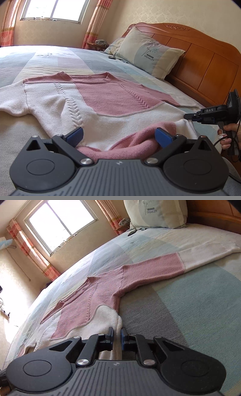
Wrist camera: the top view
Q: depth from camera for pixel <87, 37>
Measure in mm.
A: 2032 millimetres
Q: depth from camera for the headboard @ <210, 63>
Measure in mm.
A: 669 millimetres
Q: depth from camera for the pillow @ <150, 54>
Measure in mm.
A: 900 millimetres
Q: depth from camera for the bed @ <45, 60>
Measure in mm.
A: 490 millimetres
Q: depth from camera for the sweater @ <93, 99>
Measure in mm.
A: 310 millimetres
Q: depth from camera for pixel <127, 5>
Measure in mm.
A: 1674 millimetres
